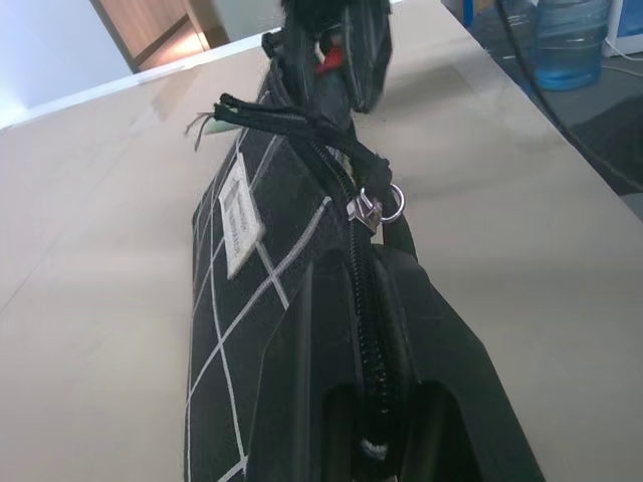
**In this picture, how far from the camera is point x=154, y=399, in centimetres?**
Point x=154, y=399 sits about 18.9 cm away.

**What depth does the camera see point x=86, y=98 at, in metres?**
Point x=86, y=98 sits about 0.770 m away.

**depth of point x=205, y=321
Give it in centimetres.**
It's about 18.5 cm away.

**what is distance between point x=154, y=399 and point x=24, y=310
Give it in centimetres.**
About 17.2 cm.

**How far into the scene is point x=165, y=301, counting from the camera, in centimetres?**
24.1 cm from the camera.

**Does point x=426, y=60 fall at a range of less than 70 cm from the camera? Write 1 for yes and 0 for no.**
1

